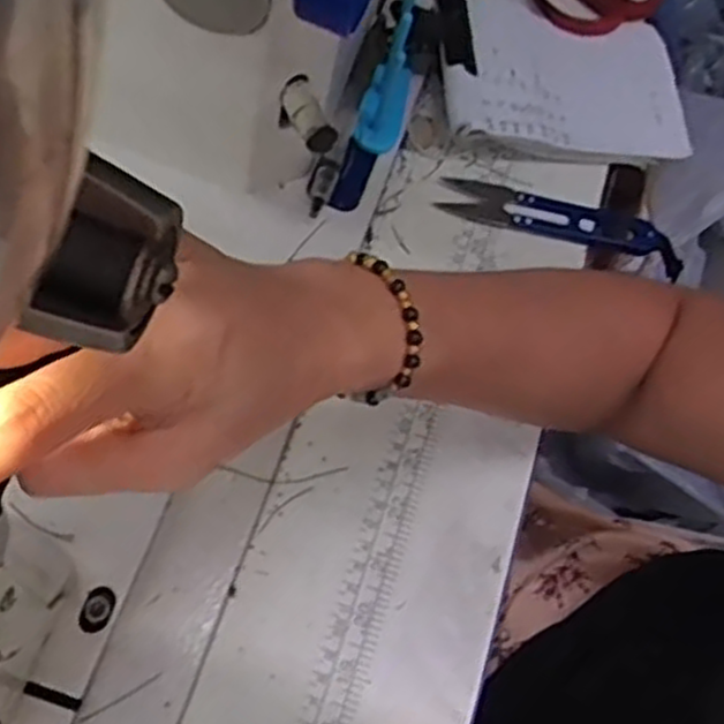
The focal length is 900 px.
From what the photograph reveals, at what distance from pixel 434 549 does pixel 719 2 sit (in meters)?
0.885

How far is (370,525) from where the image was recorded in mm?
408

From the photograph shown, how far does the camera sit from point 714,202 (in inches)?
26.43

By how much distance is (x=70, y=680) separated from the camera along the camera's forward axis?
1.162 ft

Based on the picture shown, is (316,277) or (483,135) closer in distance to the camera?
(316,277)

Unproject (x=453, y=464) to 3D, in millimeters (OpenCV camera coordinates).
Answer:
(43, 48, 424)

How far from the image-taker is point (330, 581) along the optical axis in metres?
0.396

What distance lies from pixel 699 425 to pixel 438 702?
157mm

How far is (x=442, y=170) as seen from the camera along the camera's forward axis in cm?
50.3

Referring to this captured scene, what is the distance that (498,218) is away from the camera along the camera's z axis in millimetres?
489

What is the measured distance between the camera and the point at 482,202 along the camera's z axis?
1.624 ft

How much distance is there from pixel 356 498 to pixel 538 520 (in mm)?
309

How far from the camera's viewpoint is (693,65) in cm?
106.2

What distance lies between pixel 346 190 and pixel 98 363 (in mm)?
308

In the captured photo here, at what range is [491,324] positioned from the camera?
0.326m

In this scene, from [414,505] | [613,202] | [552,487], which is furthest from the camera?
[552,487]

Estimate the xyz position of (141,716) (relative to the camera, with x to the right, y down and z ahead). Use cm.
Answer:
(-8.9, 14.3, 36.2)

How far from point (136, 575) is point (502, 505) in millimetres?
165

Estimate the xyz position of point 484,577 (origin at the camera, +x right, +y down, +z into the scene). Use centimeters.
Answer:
(5.5, 9.6, 40.0)

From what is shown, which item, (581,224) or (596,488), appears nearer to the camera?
(581,224)

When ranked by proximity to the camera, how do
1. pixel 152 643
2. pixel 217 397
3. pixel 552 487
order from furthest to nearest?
1. pixel 552 487
2. pixel 152 643
3. pixel 217 397

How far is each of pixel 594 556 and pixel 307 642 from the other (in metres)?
0.299
